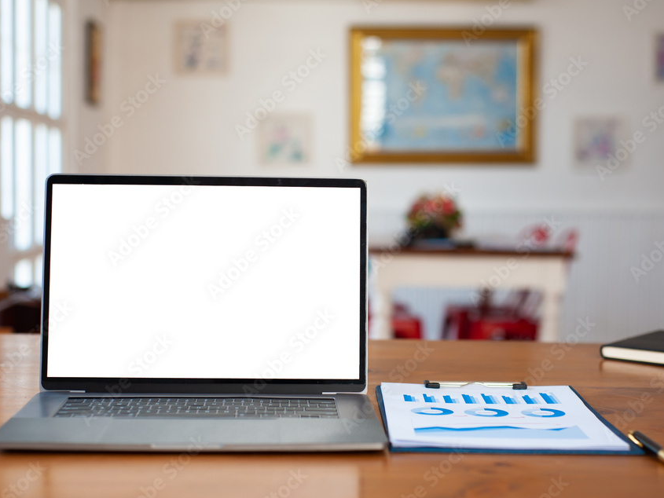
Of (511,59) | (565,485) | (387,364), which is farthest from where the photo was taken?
(511,59)

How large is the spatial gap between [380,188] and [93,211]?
4.09 m

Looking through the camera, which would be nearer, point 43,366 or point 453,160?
point 43,366

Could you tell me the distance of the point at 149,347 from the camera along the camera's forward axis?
2.68 ft

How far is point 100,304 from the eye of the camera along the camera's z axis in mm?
820

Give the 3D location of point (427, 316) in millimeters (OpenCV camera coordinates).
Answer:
(732, 524, 4899)

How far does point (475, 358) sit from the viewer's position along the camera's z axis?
1.10 meters

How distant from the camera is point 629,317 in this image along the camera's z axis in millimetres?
4914

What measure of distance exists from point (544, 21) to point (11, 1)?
3631mm

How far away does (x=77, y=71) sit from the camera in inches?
158

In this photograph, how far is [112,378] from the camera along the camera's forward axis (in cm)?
81

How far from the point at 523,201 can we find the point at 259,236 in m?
4.32

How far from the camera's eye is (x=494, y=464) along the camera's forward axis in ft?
2.12

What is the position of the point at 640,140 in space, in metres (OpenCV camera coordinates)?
(2.35, -0.82, 4.86)

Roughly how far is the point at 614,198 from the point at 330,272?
4595 mm

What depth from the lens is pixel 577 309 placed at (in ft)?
16.1

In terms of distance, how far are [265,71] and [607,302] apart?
3.16 m

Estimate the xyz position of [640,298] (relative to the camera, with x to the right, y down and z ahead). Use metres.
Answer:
(2.37, 0.38, 4.91)

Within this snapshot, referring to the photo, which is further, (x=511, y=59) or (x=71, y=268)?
(x=511, y=59)

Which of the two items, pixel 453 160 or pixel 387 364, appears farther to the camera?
pixel 453 160

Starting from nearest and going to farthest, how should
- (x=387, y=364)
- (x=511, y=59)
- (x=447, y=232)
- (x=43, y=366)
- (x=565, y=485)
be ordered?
1. (x=565, y=485)
2. (x=43, y=366)
3. (x=387, y=364)
4. (x=447, y=232)
5. (x=511, y=59)

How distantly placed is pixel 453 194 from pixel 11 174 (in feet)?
9.99

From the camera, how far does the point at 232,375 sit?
82 cm
